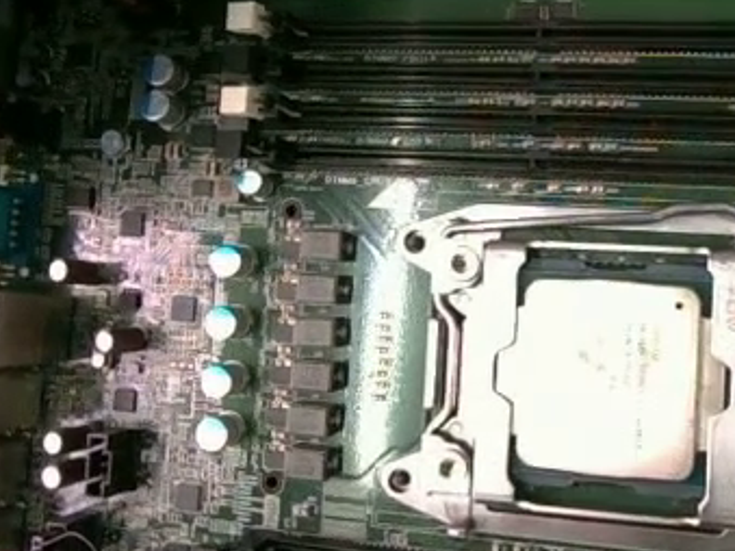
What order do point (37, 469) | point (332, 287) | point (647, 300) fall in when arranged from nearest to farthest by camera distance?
point (647, 300) → point (332, 287) → point (37, 469)

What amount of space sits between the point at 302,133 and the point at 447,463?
0.283ft

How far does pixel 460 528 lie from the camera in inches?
7.83

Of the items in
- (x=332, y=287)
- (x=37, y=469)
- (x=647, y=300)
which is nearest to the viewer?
(x=647, y=300)

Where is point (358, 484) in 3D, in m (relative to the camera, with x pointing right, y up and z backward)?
(-0.002, -0.050, -0.208)

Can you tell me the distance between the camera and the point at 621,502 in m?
0.189

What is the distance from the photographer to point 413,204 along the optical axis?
0.206 meters

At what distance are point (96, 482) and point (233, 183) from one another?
0.260 feet

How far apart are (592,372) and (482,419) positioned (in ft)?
0.089

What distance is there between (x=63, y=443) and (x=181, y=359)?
3.4 cm

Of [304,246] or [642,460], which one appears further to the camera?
[304,246]

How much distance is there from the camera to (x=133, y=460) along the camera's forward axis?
0.735 feet

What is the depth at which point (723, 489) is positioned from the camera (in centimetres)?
17.7

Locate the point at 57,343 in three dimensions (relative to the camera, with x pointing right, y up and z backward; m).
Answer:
(-0.078, -0.017, -0.227)

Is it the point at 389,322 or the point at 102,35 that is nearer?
the point at 389,322

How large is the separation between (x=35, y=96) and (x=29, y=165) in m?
0.018

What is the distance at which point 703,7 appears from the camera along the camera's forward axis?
18.6 centimetres

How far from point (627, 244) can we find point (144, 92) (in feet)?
0.424

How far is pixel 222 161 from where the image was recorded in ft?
0.724

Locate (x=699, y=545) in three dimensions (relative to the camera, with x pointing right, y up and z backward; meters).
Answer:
(0.072, -0.059, -0.183)

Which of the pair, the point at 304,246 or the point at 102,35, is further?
the point at 102,35

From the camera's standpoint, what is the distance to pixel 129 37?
0.755 feet

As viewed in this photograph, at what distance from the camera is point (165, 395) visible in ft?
0.733
